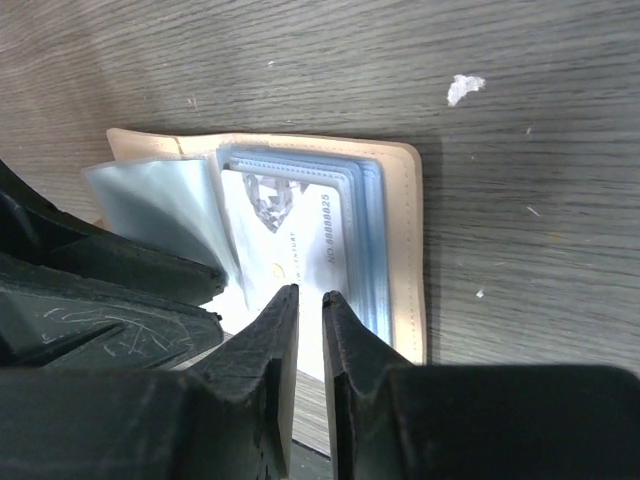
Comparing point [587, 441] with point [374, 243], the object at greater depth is point [374, 243].
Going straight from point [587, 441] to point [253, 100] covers 143mm.
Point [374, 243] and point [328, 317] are 34mm apart.
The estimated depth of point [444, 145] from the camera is 120mm.
